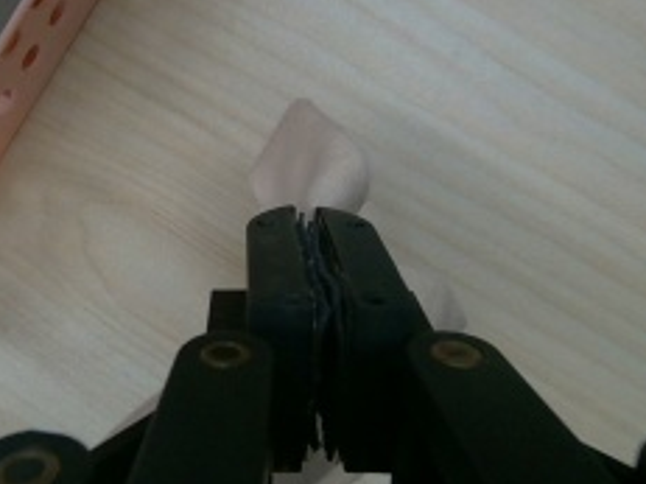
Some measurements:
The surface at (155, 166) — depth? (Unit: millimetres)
190 millimetres from the camera.
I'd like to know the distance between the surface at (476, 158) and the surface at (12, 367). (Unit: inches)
They're about 6.5 inches apart.
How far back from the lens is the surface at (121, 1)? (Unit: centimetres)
It's roughly 18.7 centimetres from the lens.
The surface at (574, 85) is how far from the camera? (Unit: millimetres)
Close to 203 millimetres.
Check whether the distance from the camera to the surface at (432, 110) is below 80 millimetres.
nope
